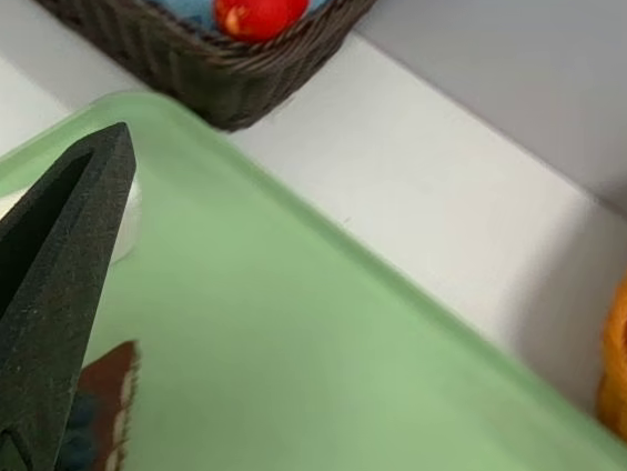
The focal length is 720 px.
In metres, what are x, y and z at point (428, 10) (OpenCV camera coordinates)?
(0.080, -0.156, 0.486)

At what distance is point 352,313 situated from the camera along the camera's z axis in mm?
395

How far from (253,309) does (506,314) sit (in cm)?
14.9

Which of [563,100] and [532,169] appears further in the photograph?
[532,169]

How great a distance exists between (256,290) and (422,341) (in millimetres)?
94

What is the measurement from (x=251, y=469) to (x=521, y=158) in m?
0.288

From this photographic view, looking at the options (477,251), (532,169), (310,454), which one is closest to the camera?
(310,454)

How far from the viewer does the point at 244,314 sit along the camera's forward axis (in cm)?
38.1

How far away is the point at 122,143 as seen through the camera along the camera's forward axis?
0.114m

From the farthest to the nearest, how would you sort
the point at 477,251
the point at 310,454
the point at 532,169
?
the point at 532,169, the point at 477,251, the point at 310,454

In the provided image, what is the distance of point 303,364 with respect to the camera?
37.3 cm

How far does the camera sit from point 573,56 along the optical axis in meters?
0.439

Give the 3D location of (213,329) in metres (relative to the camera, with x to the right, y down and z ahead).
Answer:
(-0.050, 0.047, 0.372)

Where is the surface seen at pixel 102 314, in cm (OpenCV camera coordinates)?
(-10.4, 3.9, 36.4)

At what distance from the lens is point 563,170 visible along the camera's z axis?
19.57 inches

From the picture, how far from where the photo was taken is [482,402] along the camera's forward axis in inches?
15.07

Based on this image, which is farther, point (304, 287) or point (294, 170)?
point (294, 170)

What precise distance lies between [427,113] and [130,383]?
29.0 cm

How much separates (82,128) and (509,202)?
0.898ft

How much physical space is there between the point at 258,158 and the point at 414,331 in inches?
5.64

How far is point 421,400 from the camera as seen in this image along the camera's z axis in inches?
14.80

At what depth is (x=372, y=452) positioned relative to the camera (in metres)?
0.354

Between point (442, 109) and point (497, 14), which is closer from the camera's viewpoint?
point (497, 14)
